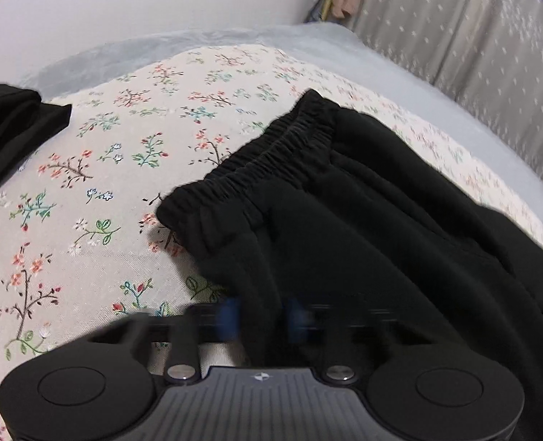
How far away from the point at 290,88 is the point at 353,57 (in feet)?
1.74

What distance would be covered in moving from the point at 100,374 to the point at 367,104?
469 millimetres

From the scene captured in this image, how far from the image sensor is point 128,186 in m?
0.18

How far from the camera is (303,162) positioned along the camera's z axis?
209mm

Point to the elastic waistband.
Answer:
(266, 155)

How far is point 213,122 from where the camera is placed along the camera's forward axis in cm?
26.1

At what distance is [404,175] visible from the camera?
0.715ft

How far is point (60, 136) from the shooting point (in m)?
0.20

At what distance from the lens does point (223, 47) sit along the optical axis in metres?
0.44

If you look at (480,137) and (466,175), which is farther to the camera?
(480,137)

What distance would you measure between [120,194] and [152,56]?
1.110ft

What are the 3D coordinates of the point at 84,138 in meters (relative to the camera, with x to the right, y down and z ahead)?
(-0.176, -0.081, 0.202)

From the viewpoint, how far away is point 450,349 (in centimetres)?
6.1

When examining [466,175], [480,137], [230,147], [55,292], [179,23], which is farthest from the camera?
[179,23]

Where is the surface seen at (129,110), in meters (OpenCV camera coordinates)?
(-0.153, -0.122, 0.247)

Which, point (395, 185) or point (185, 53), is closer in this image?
point (395, 185)

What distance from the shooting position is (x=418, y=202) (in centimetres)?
21.0

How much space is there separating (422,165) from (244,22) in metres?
1.65
